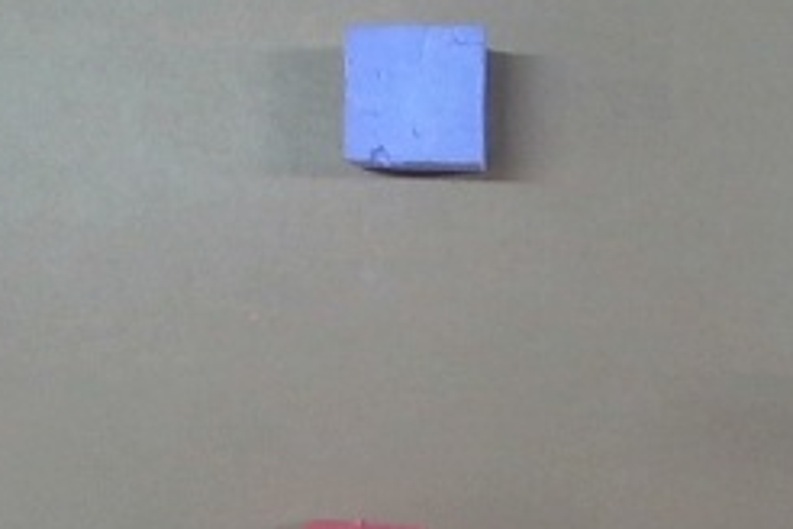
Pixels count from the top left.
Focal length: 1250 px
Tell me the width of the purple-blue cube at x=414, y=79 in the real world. approximately 6.1 cm
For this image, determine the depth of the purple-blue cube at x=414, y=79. approximately 54.6 cm
